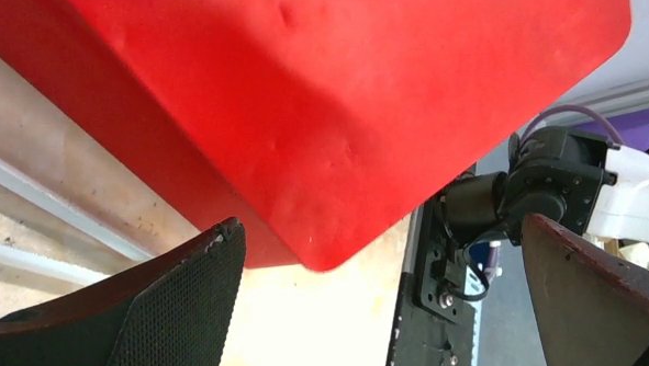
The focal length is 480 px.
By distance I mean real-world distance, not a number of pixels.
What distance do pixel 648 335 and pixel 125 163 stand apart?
0.763 feet

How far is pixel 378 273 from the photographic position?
37.5cm

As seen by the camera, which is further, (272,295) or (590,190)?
(590,190)

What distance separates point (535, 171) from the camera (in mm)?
345

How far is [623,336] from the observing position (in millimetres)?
81

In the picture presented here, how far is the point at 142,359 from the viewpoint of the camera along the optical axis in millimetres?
90

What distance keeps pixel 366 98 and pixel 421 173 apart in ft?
0.134

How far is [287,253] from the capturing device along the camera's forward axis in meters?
0.182

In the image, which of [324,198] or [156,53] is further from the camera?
[324,198]

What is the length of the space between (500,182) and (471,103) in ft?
0.787

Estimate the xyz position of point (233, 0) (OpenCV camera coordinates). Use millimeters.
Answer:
(-26, -53, 139)

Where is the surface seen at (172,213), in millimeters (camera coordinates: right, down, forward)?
(-79, 16, 264)

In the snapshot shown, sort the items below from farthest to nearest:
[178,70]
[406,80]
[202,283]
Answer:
[406,80] > [178,70] > [202,283]

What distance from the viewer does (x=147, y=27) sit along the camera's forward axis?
0.134 metres

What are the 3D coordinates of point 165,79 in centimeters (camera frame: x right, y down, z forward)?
(-4.5, -3.0, 14.0)

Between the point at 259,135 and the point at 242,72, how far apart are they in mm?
20

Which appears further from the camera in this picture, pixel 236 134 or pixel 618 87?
pixel 618 87

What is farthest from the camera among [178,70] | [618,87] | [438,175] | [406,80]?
[618,87]

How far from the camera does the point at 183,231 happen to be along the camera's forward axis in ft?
0.873

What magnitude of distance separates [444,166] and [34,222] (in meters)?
0.176

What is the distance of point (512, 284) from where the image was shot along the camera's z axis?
0.532 meters

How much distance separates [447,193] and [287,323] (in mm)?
202

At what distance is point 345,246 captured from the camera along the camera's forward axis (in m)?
0.180
